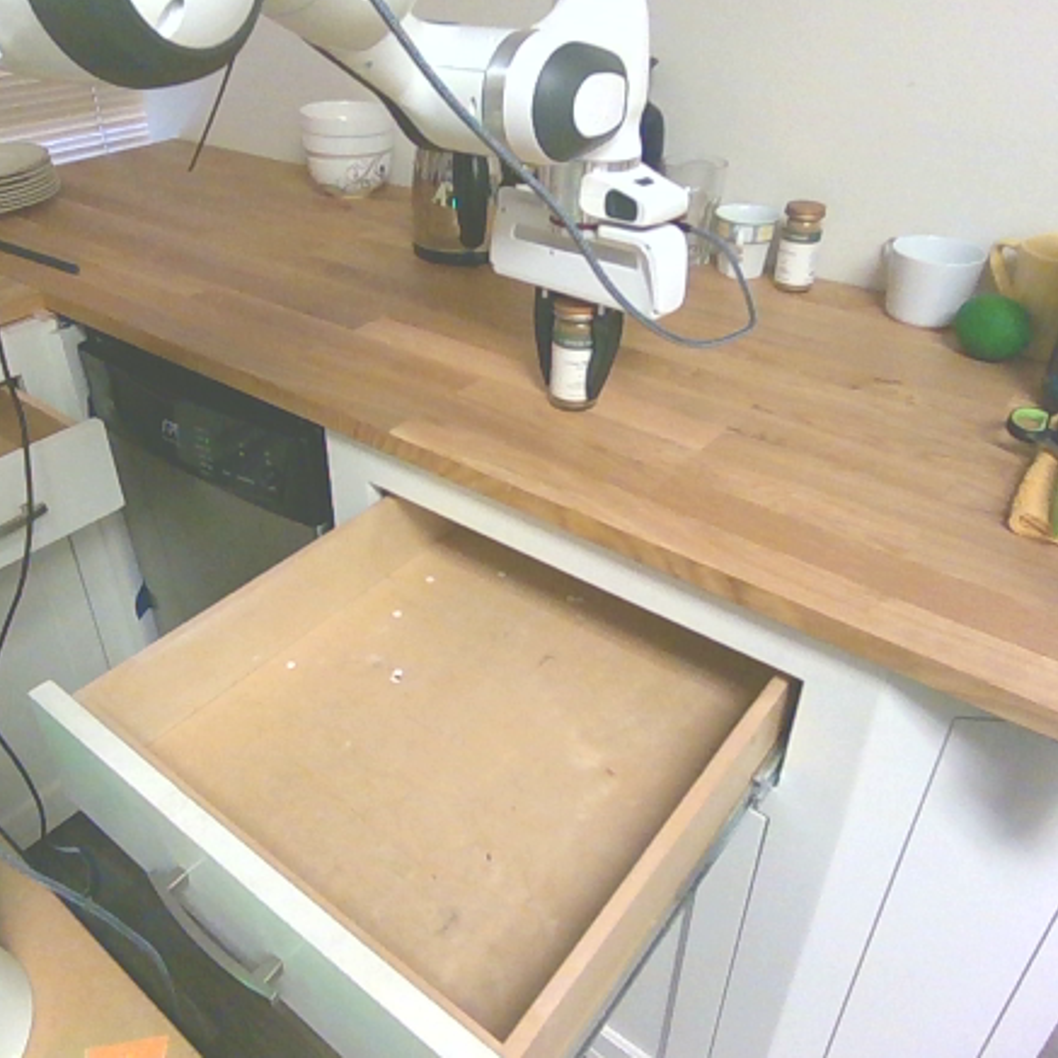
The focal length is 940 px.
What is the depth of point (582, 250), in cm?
82.9
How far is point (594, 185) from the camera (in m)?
0.77
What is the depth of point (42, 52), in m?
0.39
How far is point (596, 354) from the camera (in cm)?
86.3
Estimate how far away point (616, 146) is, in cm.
76.7
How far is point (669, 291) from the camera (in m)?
0.78
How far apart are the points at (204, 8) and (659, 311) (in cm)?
50.6
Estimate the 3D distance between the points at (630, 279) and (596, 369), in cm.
9.9
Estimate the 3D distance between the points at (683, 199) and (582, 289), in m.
0.12
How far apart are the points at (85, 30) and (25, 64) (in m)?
0.07
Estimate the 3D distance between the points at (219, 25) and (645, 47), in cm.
47.1
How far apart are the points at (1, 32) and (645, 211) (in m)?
0.50
